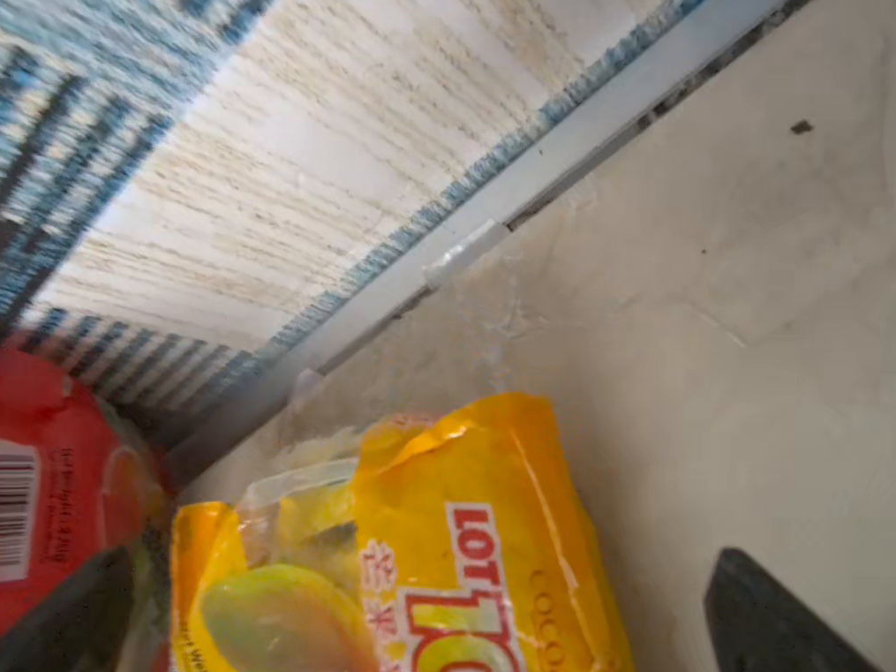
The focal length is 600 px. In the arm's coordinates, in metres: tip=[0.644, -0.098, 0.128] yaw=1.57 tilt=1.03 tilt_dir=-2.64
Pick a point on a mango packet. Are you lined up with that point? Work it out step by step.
Mango packet: at (402, 640)
Where the gripper would land, going straight down: (647, 549)
Error right in the image ≈ -0.045 m
Error up in the image ≈ -0.018 m
Image right, in the arm's axes = (cos(yaw), sin(yaw)) = (cos(1.57), sin(1.57)) = (0.001, 1.000)
Image up, in the arm's axes = (-sin(yaw), cos(yaw)) = (-1.000, 0.001)
Move = error right × image right + error up × image up = -0.045 × (0.001, 1.000) + (-0.018) × (-1.000, 0.001) = (0.018, -0.045) m
New position = tip + move = (0.644, -0.098) + (0.018, -0.045) = (0.662, -0.143) m
Distance to move = √(0.018² + (-0.045)²) = 0.048 m
Lined up (within 0.02 m)? 0.048 ≥ 0.02, so no
